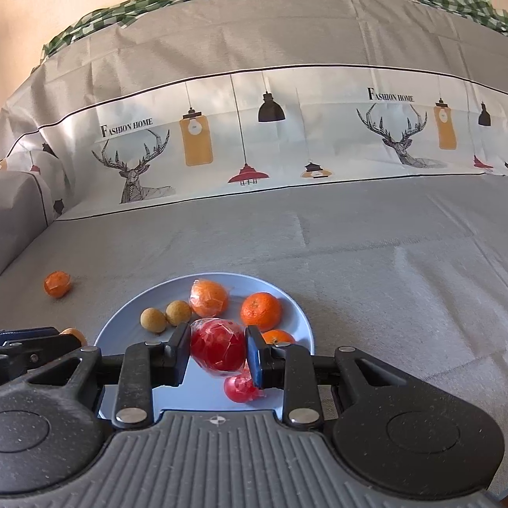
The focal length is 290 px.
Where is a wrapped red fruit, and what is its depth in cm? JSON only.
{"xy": [218, 343], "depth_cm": 12.5}
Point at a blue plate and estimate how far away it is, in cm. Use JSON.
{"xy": [127, 324], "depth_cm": 28.6}
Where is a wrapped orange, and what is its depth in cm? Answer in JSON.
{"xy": [57, 283], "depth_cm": 35.7}
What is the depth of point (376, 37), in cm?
44.5
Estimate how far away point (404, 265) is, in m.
0.299
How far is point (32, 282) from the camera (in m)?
0.409
